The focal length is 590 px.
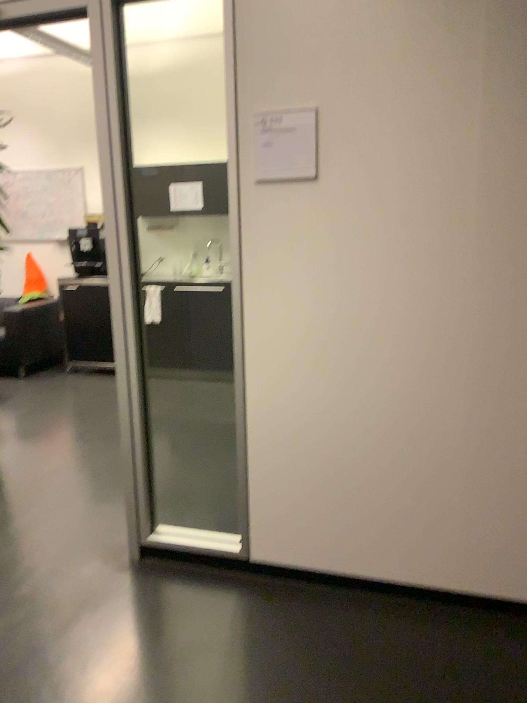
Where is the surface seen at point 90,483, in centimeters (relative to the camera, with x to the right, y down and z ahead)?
(-93, 75, 315)

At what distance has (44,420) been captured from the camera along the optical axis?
4.12m

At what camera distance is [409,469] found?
2.01 m

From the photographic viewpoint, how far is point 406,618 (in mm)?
2006

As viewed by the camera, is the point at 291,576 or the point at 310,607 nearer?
the point at 310,607

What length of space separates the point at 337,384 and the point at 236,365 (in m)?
0.38

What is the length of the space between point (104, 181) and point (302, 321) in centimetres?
87

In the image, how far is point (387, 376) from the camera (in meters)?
1.97

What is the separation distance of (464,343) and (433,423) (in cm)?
29

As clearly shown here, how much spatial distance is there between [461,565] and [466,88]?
1552mm

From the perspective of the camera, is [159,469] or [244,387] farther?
[159,469]

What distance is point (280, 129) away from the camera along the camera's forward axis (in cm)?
190

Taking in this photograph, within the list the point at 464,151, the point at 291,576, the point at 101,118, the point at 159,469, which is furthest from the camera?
the point at 159,469

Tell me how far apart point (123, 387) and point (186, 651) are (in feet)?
3.13

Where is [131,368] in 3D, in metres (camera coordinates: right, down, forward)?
(-0.50, 0.09, 2.25)

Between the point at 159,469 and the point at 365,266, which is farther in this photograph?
the point at 159,469

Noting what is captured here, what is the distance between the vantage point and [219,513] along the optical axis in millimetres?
2799

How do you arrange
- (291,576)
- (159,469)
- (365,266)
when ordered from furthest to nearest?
(159,469), (291,576), (365,266)

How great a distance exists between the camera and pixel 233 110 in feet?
6.35

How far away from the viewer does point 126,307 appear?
85.3 inches

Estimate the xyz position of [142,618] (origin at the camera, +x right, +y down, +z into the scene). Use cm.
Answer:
(-42, 96, 206)

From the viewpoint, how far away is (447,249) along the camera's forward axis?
1828 mm

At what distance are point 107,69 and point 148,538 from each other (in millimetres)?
1790
